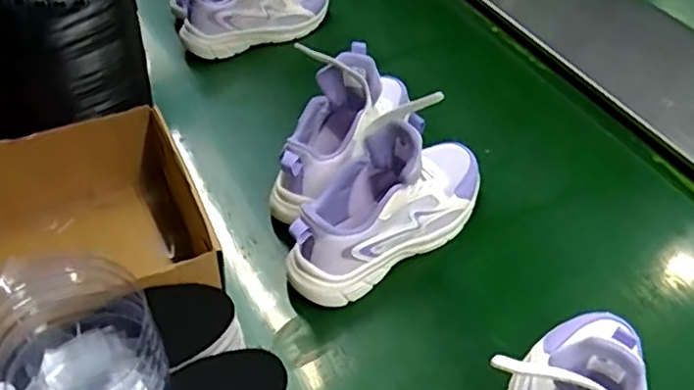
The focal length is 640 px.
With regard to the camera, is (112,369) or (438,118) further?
(438,118)

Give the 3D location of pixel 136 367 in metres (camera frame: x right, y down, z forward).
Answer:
(-0.149, 0.122, 0.455)

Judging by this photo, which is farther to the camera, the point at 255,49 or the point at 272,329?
the point at 255,49

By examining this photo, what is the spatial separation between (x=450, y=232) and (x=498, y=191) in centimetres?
9.5

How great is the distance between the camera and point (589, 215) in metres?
0.707

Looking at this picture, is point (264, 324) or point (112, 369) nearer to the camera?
point (112, 369)

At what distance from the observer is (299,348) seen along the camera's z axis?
0.603 meters

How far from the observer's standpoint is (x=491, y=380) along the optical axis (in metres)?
0.564

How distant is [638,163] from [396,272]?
13.42 inches

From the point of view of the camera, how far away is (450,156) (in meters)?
0.699

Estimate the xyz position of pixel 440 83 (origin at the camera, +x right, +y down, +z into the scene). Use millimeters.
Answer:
(126, -149, 864)

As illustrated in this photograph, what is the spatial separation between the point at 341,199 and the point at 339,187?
0.016 metres

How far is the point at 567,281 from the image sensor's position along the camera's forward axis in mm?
638

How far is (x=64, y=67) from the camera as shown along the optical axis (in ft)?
2.042

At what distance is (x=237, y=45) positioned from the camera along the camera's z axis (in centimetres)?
89.2

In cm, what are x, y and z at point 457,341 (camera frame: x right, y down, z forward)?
(10.2, 13.5, 59.3)

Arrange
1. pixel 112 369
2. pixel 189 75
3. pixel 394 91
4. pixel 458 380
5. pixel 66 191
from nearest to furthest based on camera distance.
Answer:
pixel 112 369
pixel 458 380
pixel 66 191
pixel 394 91
pixel 189 75

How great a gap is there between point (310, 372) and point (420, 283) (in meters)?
0.146

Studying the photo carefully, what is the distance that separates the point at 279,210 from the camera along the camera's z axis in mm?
687

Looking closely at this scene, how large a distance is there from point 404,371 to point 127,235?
323 millimetres

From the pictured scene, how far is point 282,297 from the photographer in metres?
0.644

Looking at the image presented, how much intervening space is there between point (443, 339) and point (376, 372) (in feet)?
0.230

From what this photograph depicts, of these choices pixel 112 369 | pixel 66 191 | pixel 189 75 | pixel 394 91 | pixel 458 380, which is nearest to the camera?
pixel 112 369
